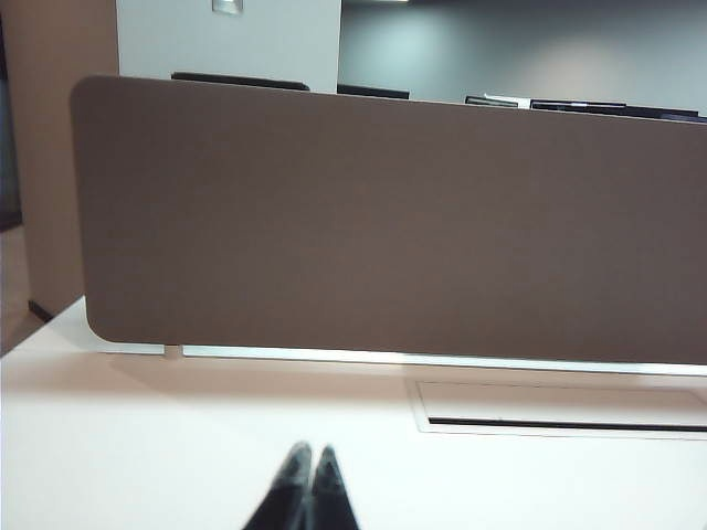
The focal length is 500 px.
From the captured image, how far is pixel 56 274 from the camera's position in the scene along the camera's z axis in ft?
7.01

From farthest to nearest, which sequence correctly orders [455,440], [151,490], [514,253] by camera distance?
[514,253]
[455,440]
[151,490]

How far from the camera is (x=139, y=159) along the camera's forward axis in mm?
575

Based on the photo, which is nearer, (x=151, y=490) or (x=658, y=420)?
(x=151, y=490)

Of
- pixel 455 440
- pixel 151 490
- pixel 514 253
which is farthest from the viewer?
pixel 514 253

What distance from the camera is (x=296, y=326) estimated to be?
66.1 cm

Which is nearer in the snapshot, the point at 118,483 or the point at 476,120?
the point at 118,483

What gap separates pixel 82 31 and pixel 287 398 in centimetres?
172.2

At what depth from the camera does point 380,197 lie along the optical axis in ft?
1.98

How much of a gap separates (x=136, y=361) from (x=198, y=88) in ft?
1.16

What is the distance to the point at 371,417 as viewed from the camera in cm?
56.6

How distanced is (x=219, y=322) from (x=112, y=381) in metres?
0.14

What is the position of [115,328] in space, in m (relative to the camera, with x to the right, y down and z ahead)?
(-0.320, 0.080, 0.652)

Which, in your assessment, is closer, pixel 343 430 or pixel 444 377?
pixel 343 430

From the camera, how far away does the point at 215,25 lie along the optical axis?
5.667ft

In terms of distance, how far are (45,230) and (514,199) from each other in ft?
7.04

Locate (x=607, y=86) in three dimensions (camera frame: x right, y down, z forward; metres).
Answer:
(1.864, -1.374, 3.852)

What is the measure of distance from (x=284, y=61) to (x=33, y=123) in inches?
42.16

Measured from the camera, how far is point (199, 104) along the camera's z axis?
0.56 meters

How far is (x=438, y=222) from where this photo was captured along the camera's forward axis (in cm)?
61.6

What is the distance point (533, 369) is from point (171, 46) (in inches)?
63.13

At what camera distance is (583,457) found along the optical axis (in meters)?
0.53

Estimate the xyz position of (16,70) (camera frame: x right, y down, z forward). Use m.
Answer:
(-1.406, -0.797, 2.030)
